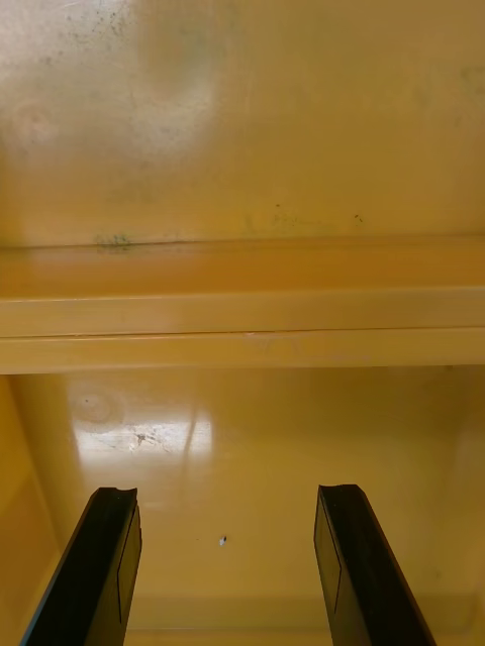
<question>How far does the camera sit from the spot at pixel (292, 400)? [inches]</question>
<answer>Around 8.9 in.</answer>
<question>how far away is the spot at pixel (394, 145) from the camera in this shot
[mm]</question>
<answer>Estimated at 176 mm.</answer>
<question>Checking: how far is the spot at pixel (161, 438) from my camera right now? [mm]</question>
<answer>About 239 mm from the camera.</answer>
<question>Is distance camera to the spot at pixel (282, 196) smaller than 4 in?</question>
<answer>no</answer>
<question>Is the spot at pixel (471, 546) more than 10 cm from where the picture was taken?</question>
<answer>yes</answer>
